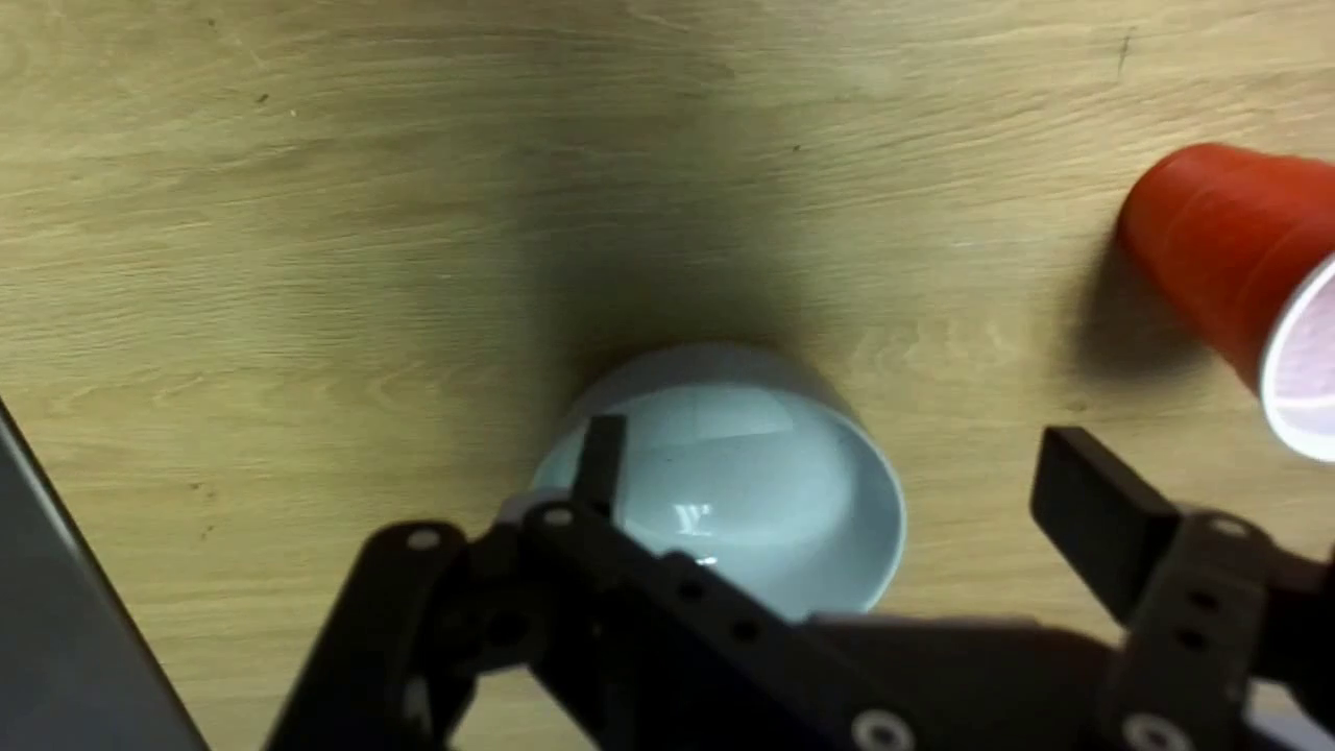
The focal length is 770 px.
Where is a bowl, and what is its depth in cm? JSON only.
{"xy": [752, 490], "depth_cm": 40.8}
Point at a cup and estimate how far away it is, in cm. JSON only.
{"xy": [1231, 241], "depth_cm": 26.9}
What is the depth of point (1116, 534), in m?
0.130
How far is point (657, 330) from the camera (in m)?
0.365
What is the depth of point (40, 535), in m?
0.422
